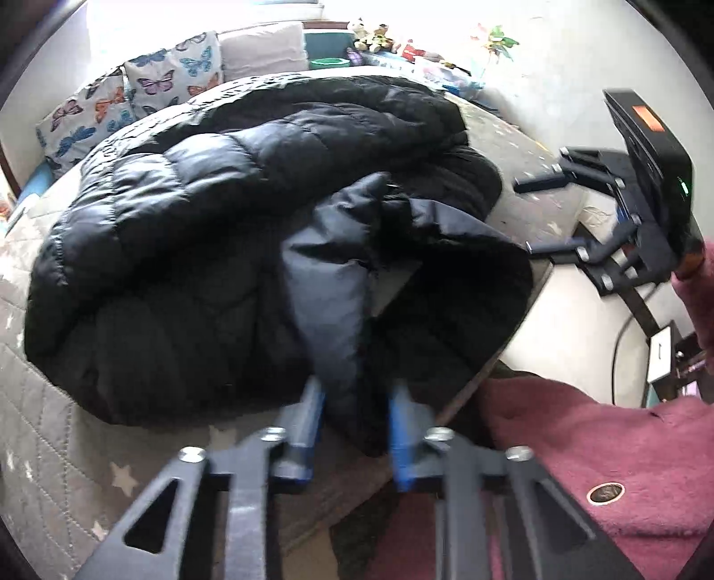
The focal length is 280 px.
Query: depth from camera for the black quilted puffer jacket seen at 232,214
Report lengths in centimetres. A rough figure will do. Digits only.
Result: 15
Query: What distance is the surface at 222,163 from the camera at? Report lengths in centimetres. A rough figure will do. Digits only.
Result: 14
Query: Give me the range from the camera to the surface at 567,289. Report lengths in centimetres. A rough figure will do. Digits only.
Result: 116
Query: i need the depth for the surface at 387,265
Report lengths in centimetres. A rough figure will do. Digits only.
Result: 17
